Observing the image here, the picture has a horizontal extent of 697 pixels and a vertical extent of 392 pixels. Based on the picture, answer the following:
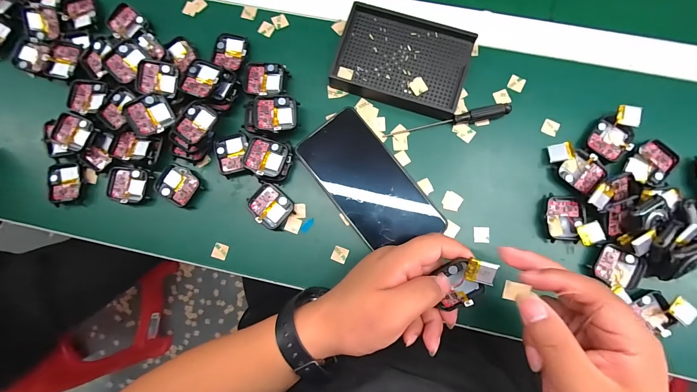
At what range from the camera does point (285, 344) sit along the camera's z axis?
0.242 m

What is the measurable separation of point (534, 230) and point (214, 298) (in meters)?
0.995

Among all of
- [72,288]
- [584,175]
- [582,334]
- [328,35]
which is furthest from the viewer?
[72,288]

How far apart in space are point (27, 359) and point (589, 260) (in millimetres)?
920

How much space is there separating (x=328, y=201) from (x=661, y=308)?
0.335m

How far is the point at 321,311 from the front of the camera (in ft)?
0.810

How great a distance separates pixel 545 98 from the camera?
1.054 ft

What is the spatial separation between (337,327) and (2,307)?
0.655m

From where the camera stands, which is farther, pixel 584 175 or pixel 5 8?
pixel 5 8

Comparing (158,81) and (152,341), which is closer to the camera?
(158,81)

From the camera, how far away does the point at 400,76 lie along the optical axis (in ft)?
1.046

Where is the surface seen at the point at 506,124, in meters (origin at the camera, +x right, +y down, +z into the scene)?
(0.170, -0.077, 0.324)

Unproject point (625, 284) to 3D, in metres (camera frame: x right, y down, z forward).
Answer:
(0.268, 0.085, 0.291)

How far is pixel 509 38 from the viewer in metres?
0.331

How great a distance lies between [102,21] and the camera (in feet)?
1.135

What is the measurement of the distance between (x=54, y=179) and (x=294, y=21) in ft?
1.035

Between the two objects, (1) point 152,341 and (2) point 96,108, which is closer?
(2) point 96,108

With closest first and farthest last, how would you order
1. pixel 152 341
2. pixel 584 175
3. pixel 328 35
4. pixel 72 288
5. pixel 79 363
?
pixel 584 175
pixel 328 35
pixel 72 288
pixel 79 363
pixel 152 341

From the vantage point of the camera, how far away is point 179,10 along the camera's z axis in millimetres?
349

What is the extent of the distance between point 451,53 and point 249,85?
218mm

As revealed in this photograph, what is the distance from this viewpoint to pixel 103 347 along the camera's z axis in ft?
3.395

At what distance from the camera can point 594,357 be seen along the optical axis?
0.637ft

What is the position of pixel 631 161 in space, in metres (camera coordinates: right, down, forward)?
(0.279, -0.034, 0.297)
